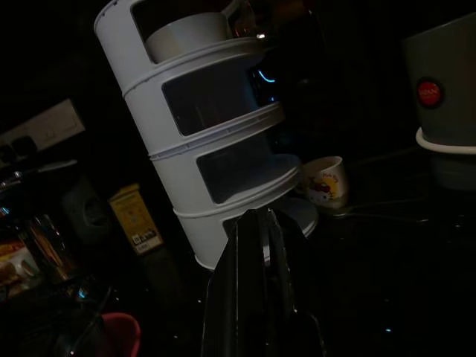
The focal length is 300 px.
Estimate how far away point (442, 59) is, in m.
0.399
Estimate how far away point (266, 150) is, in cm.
60.6
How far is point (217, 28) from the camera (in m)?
0.464
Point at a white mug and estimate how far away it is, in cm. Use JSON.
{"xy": [324, 178], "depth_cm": 53.6}
